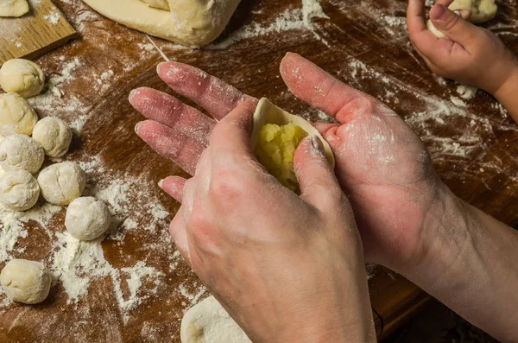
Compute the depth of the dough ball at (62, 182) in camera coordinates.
0.487 meters

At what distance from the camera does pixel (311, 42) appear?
0.585 meters

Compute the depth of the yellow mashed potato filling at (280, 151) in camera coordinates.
0.428 meters

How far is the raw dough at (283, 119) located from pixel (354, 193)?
0.062 meters

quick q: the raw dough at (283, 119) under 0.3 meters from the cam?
no

